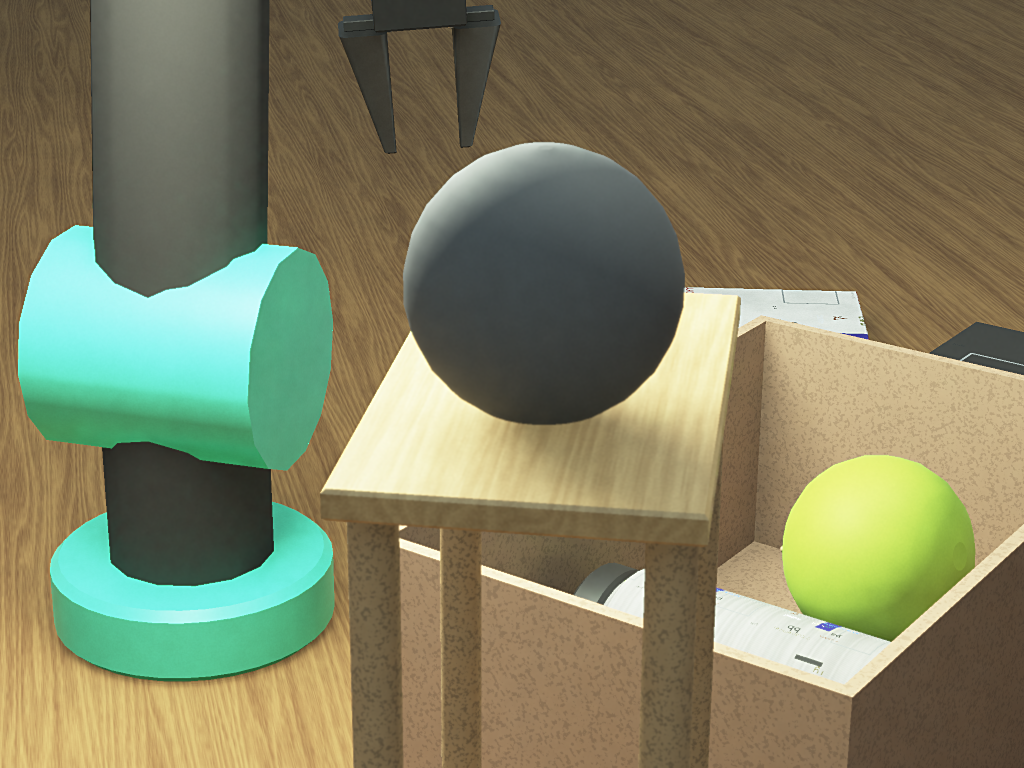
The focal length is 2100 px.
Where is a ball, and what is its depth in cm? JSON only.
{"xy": [544, 284], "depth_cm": 46.4}
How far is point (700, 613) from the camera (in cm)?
60.8
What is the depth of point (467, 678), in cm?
62.8
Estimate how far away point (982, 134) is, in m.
1.783
